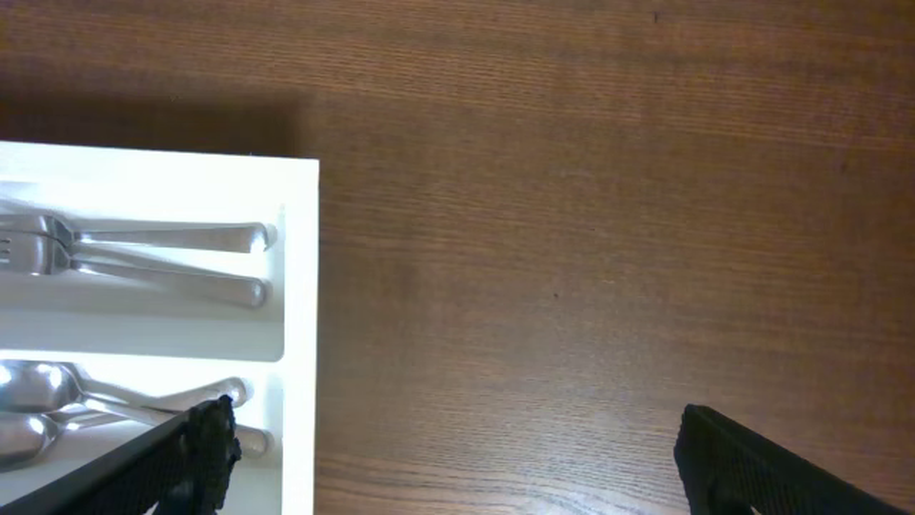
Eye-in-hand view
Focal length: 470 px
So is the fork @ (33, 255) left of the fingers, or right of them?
left
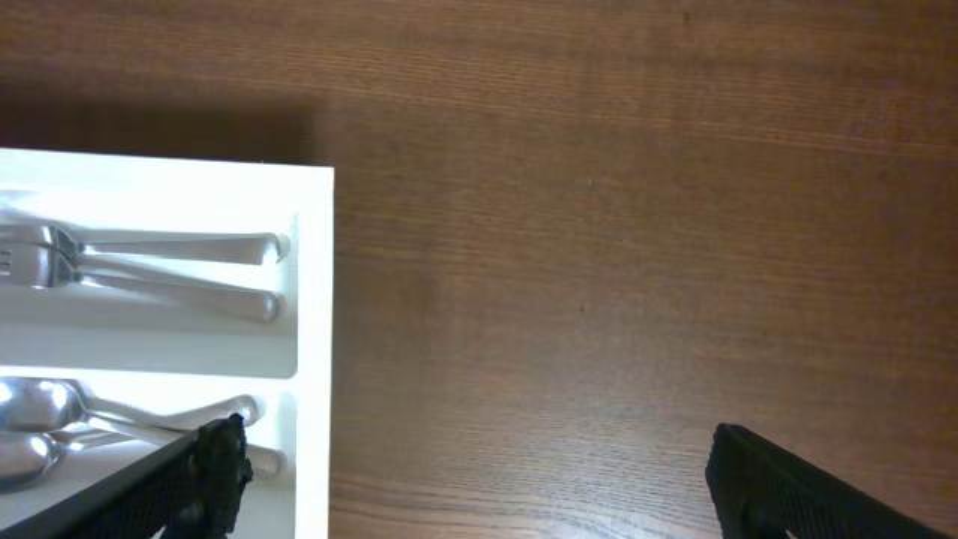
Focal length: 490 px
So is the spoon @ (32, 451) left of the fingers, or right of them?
left
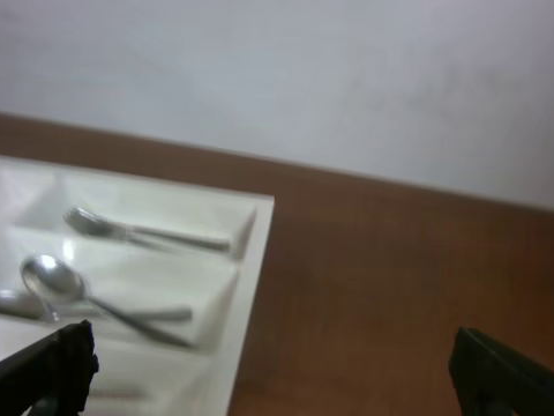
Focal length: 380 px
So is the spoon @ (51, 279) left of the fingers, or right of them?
left
